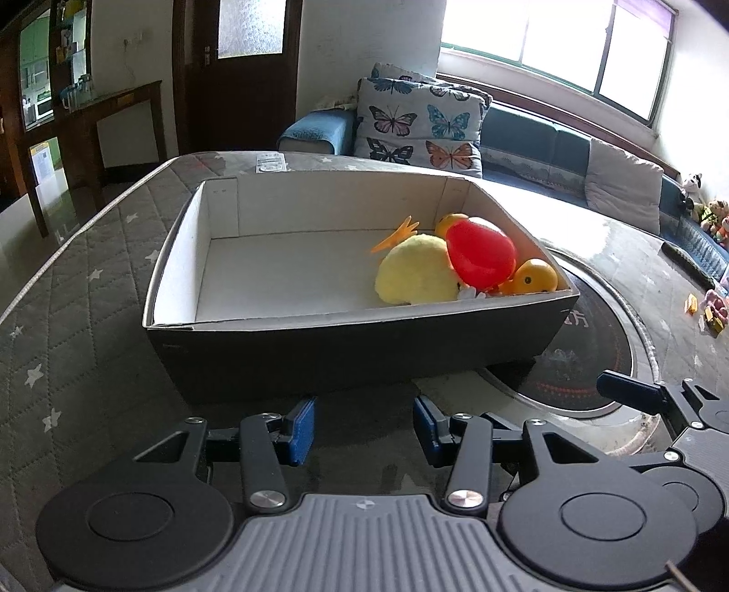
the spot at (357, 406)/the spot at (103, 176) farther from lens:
the spot at (103, 176)
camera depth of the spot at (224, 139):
193.9 cm
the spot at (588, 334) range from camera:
29.4 cm
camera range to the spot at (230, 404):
20.1 cm
